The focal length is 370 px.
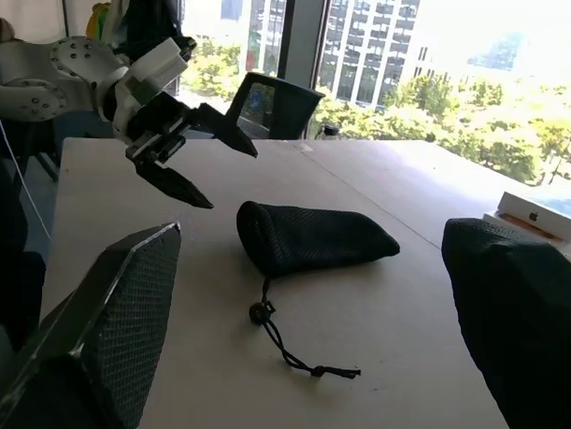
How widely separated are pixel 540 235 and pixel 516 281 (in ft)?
1.457

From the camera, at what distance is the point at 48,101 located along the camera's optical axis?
0.328 meters

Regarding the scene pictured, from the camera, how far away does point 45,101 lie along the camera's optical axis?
32.8cm

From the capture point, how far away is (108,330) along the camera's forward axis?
0.195 ft

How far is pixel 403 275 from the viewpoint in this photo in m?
0.393

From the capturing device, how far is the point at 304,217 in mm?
387

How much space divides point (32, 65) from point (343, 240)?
1.102 ft

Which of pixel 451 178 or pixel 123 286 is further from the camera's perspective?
pixel 451 178

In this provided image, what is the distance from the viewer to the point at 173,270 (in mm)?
94

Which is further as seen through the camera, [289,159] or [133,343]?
[289,159]

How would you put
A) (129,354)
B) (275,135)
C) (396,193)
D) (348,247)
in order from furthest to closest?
(275,135)
(396,193)
(348,247)
(129,354)

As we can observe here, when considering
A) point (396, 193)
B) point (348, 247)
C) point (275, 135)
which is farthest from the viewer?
point (275, 135)

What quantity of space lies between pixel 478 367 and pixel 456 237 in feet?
0.099

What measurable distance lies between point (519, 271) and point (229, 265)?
0.988 ft

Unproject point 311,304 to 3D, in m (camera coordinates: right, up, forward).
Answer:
(0.023, -0.078, 0.322)

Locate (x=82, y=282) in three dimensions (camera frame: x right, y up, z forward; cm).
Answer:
(-3.8, -1.3, 6.7)

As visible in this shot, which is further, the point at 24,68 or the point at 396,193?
the point at 396,193

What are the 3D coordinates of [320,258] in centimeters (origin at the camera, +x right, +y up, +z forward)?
(3.4, -4.3, 36.2)

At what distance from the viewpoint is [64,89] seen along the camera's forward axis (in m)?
0.326

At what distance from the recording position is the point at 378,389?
25.1 centimetres

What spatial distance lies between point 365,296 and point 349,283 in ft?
0.070

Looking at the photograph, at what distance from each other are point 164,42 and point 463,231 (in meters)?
0.283

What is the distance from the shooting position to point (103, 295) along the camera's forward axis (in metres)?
0.062
